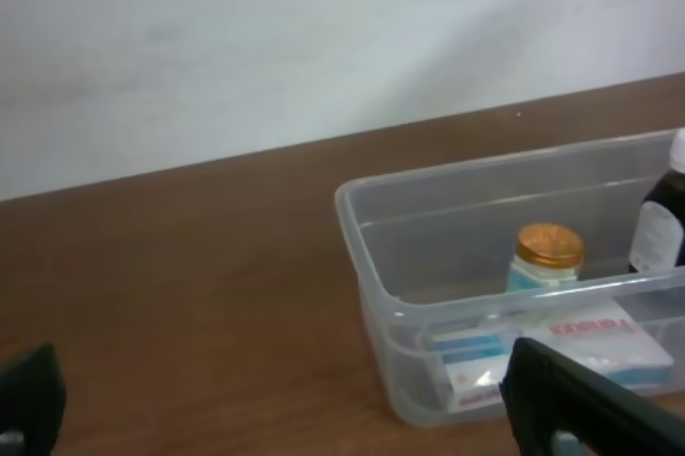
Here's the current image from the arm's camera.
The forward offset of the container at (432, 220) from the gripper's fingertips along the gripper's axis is 218 mm.
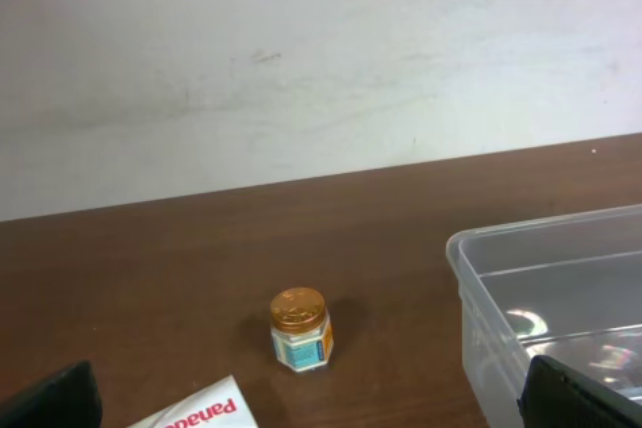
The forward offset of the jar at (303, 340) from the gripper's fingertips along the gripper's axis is 170 mm.
